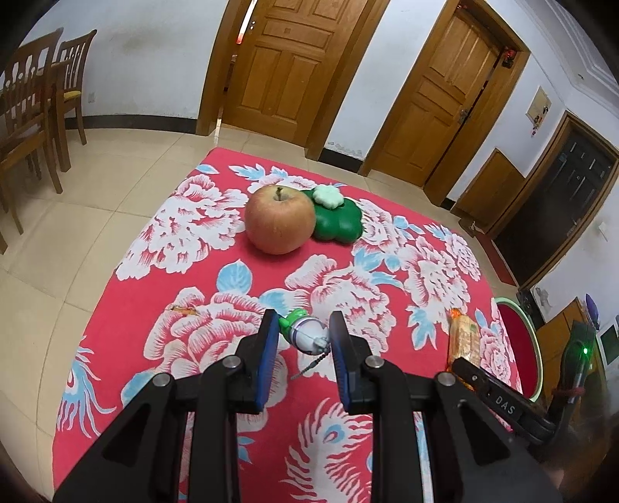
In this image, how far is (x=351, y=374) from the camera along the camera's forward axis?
2.78 inches

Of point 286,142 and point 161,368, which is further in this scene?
point 286,142

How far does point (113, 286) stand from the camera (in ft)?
0.50

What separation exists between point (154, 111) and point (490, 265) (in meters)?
3.20

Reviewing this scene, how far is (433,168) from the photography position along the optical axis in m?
2.11

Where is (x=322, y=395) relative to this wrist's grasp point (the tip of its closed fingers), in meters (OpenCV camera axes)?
(0.013, 0.072, 0.030)

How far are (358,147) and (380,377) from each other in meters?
1.90

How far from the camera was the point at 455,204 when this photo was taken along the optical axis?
2109mm

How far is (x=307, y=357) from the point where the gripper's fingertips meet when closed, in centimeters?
6.7

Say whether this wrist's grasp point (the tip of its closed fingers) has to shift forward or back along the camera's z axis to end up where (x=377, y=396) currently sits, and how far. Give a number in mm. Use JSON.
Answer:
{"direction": "back", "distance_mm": 68}

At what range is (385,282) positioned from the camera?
269 millimetres

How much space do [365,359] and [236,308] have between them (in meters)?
0.14

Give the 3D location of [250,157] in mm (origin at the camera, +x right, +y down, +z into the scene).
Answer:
(-94, -166, 368)

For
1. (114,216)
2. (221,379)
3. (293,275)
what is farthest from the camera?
(114,216)

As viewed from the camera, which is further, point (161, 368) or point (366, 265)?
point (366, 265)

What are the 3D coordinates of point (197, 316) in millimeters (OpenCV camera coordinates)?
(-86, 48, 169)

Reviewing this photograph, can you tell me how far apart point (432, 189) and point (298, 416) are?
2511 millimetres

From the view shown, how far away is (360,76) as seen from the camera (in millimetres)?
1255

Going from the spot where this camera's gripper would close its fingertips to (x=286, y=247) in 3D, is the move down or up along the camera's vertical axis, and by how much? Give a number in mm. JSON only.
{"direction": "up", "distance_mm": 43}

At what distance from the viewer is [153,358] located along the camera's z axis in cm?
13.3

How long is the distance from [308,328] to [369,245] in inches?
8.23

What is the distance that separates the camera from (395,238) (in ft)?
1.12

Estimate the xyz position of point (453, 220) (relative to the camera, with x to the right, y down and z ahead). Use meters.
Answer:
(1.478, -0.360, 2.055)

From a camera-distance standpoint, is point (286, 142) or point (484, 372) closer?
point (484, 372)

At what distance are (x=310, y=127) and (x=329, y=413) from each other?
77.13 inches

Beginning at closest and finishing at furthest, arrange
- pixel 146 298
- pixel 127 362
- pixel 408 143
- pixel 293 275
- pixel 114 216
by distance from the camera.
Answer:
pixel 127 362 → pixel 146 298 → pixel 293 275 → pixel 114 216 → pixel 408 143

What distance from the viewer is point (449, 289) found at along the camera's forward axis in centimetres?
30.8
